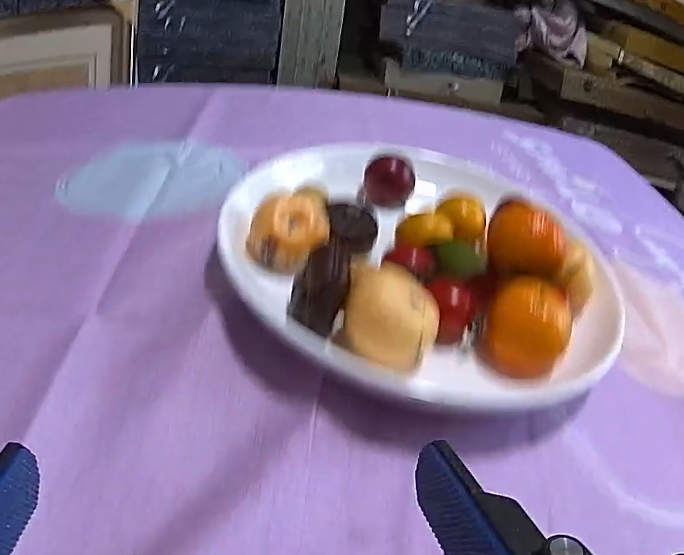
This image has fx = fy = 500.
**The spot at column 373, row 185 vs the spot at column 523, row 14: is the first one nearer the camera?**
Yes.

**Tell me the distance from the camera to the spot at column 463, row 213. A rough figure will do. Write numbers in words.**
Three hundred twelve millimetres.

**depth check: the spot at column 274, row 536 vs the spot at column 384, row 174, which is farther**
The spot at column 384, row 174.

**Tell me how far into the scene the spot at column 65, row 294 sits, measured from the camera. A rough figure will do. Write numbers in words.**
Two hundred fifty-five millimetres.

**What's the camera depth reading for the spot at column 337, row 187? A rough figure will do. Write numbers in words.**
Three hundred seventy-one millimetres.

